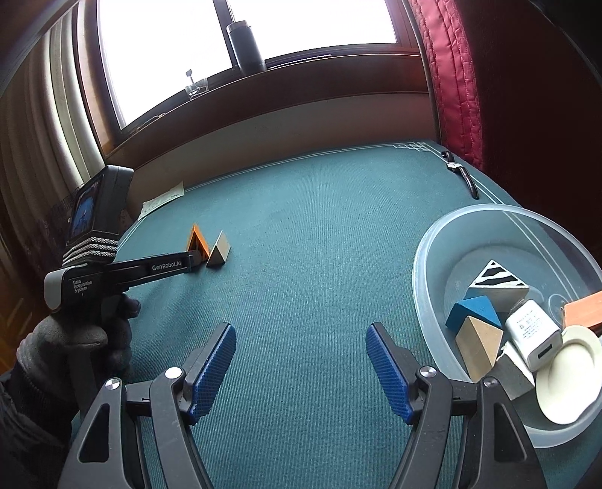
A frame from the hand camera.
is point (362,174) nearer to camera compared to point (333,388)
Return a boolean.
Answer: false
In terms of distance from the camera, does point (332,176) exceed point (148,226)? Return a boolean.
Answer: false
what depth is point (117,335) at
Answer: 14 cm
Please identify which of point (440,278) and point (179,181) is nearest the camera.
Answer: point (440,278)
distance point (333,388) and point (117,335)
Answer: 17 cm
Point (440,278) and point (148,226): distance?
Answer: 54 cm
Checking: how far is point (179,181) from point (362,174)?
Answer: 55 cm
